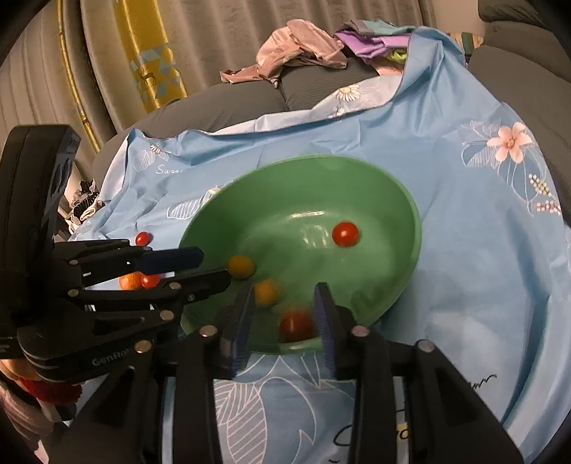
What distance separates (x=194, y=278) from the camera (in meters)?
0.13

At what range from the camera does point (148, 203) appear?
1.365ft

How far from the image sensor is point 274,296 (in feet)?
0.66

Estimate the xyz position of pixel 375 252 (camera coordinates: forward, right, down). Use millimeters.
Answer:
(211, 91, 21)

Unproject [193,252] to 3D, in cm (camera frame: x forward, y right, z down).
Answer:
(16.6, -7.3, 1.6)

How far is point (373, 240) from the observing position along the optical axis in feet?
0.72

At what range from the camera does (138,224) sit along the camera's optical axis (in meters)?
0.35

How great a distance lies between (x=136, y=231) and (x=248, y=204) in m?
0.26

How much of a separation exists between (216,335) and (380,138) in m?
0.47

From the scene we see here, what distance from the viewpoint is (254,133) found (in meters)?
0.54

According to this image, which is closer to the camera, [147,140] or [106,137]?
[147,140]

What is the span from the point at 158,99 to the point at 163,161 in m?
0.54

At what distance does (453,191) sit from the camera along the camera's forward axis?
26.3cm

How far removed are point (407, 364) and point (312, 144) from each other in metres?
0.39

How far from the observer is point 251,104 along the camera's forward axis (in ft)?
1.72

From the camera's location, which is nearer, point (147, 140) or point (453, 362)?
point (453, 362)

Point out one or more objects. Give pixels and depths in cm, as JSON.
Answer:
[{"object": "sharp red tomato", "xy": [344, 234], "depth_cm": 22.6}, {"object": "green bowl", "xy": [394, 199], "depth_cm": 17.6}]

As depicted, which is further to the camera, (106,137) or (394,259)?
(106,137)
